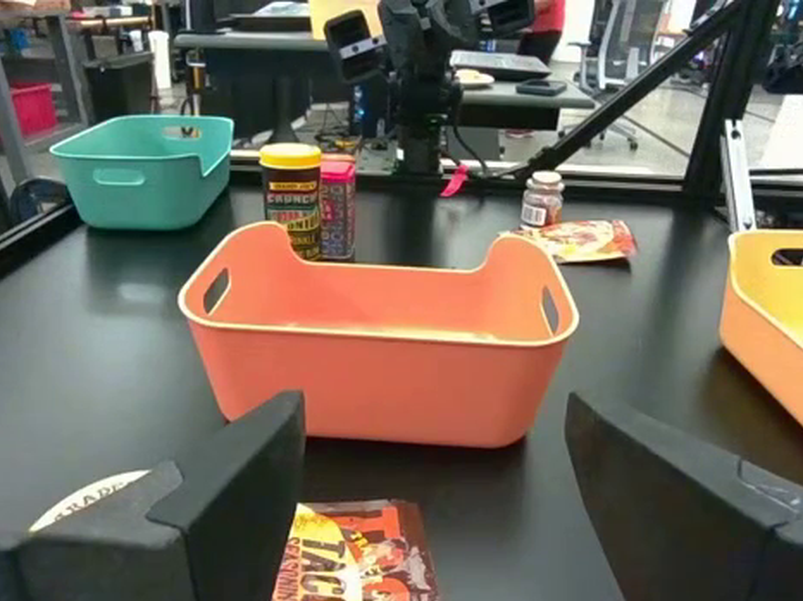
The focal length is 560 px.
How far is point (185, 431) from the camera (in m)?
0.31
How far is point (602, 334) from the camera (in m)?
0.41
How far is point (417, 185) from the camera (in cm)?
70.9
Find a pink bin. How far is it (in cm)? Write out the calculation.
Location: (419, 350)
Edges: (190, 324), (563, 345)
Apparent span = sqrt((563 - 190)**2 + (345 - 324)**2) = 374 px
Actual span ~ 17.3 cm
Depth = focal length * actual span / apparent span = 560 * 17.3 / 374 = 25.9 cm
